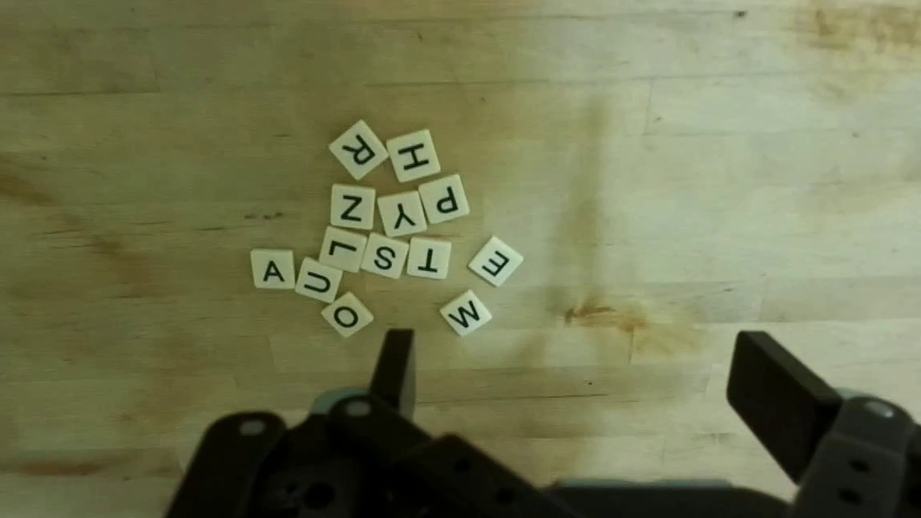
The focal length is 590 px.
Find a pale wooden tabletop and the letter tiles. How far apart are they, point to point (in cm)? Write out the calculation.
Pale wooden tabletop: pixel (745, 176), depth ≈ 25.5 cm
Letter tiles: pixel (402, 213), depth ≈ 25.8 cm
Offset across the image ≈ 14.9 cm
Depth offset = 25.8 - 25.5 = 0.3 cm
Straight-line distance = √(offset across the image² + depth offset²) = √(14.9² + 0.3²) = 14.9 cm
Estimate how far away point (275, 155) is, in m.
0.251
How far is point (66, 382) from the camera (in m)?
0.304
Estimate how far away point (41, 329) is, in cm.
29.0
